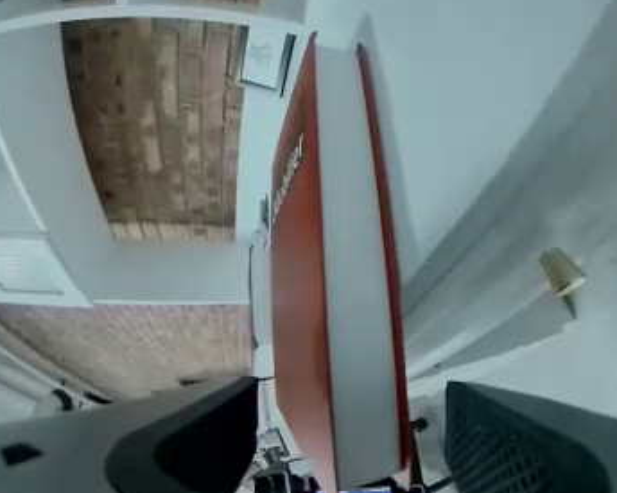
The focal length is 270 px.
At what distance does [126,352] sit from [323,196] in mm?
2288

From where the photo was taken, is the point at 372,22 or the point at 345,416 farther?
the point at 372,22

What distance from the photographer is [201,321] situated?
153.7 cm

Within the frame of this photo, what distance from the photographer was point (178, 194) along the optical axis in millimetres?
853

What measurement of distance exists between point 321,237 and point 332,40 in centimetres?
21.8

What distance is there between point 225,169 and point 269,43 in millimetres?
414

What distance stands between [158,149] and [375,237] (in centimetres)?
80.9

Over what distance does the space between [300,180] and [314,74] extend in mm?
61

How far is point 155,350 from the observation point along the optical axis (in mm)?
1801

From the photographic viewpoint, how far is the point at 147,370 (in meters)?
2.113

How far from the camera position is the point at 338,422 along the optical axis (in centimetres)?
9.3

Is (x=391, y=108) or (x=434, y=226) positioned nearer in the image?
(x=434, y=226)

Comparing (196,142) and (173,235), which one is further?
(173,235)

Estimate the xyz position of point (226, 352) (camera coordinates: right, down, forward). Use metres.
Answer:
(-0.632, 0.796, 1.979)

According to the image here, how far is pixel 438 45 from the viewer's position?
0.090 m

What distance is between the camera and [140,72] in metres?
0.556

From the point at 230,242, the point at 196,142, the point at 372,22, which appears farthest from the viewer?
the point at 230,242

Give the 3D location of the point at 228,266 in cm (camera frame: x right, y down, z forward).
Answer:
(-26.2, 6.4, 88.7)

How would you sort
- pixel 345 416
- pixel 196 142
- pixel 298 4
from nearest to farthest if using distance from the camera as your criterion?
pixel 345 416, pixel 298 4, pixel 196 142

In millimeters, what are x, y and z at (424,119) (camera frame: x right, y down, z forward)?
(47, -54, 101)

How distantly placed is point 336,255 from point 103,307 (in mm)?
1656

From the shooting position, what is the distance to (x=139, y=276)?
787mm

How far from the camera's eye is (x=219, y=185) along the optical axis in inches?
33.62
